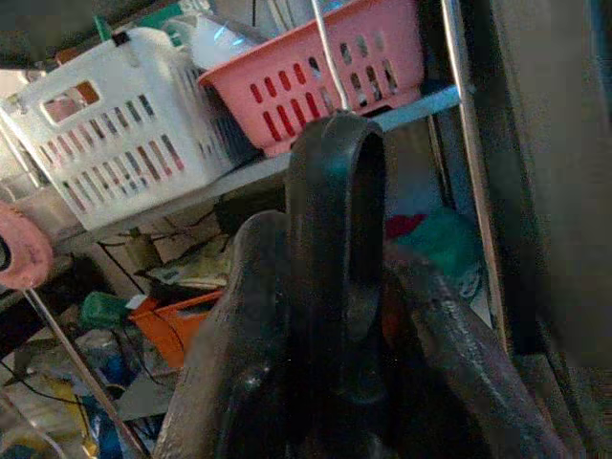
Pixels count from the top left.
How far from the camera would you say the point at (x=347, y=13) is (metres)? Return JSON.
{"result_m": 0.407}
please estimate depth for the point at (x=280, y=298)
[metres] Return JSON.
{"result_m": 0.065}
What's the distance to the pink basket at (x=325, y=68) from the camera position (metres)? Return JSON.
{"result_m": 0.436}
